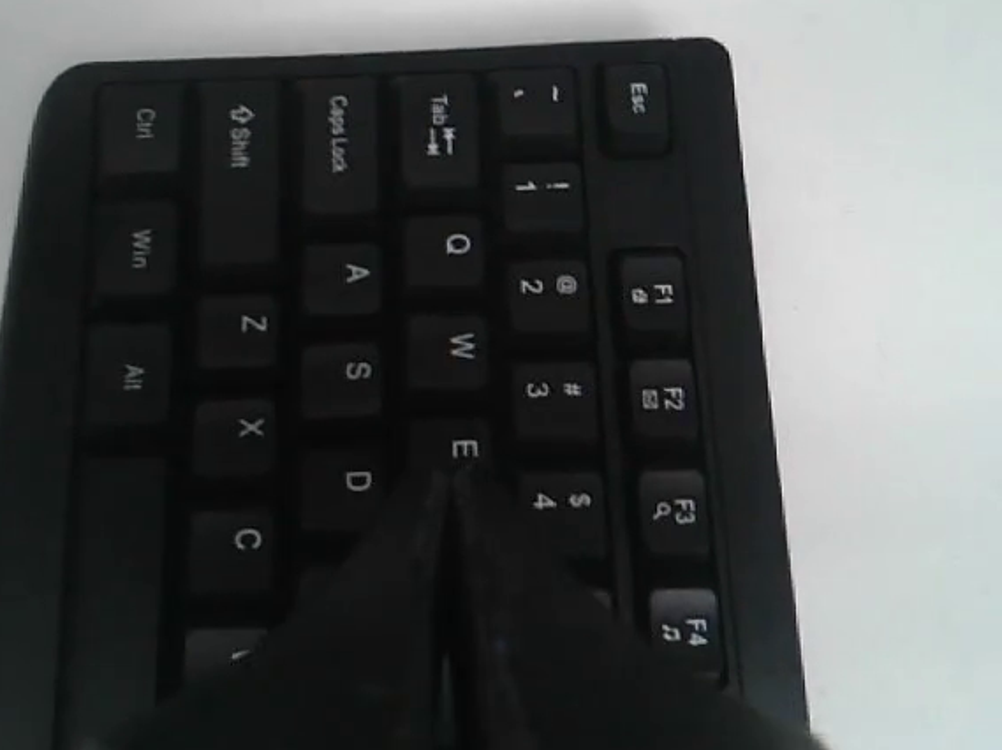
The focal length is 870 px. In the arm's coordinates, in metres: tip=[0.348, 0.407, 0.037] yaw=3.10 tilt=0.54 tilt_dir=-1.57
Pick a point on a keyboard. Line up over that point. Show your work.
Keyboard: pixel (303, 280)
Going straight down, the gripper lands at: (446, 562)
Error right in the picture ≈ -0.027 m
Error up in the picture ≈ 0.050 m
Picture right, in the arm's axes = (cos(yaw), sin(yaw)) = (cos(3.10), sin(3.10)) = (-0.999, 0.042)
Picture up, in the arm's axes = (-sin(yaw), cos(yaw)) = (-0.042, -0.999)
Move = error right · picture right + error up · picture up = -0.027 · (-0.999, 0.042) + 0.050 · (-0.042, -0.999) = (0.025, -0.051) m
Target = tip + move = (0.348, 0.407) + (0.025, -0.051) = (0.373, 0.356) m
Distance to move = √(0.025² + (-0.051)²) = 0.057 m
Lined up to begin with (within 0.02 m)? 0.057 ≥ 0.02, so no
